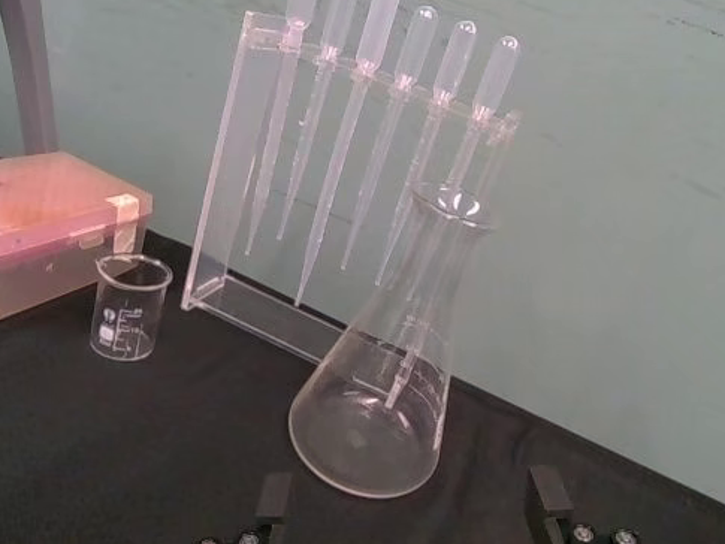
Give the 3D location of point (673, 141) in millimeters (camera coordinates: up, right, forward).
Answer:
(125, 296, 553)

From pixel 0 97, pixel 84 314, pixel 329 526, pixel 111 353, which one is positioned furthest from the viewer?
pixel 0 97

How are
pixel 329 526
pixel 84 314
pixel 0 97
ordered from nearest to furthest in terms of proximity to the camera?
pixel 329 526 → pixel 84 314 → pixel 0 97

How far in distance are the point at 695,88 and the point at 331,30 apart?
15.17 inches

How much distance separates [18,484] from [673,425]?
0.622 meters

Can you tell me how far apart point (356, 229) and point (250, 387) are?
0.117 m

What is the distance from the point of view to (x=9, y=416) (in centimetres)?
27.5

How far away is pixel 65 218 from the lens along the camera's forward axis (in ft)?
1.132

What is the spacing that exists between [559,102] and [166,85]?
0.466m

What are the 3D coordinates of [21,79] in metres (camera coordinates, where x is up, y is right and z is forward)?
(0.128, -0.227, 0.396)

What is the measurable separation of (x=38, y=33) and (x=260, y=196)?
0.174 m

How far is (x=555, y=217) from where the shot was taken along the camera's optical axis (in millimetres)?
612

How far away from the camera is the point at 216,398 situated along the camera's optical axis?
0.328 m

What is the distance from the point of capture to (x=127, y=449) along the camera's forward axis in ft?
0.917

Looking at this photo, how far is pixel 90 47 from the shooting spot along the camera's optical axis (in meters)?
0.754

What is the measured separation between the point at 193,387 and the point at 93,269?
4.44 inches

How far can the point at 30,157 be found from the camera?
395mm

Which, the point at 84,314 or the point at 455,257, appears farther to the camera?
the point at 84,314

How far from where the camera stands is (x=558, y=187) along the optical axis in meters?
0.602

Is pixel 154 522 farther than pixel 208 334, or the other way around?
pixel 208 334

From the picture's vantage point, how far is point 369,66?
330mm

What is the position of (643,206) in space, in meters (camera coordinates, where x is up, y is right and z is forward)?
(0.065, 0.280, 0.579)

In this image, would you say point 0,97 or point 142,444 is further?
point 0,97
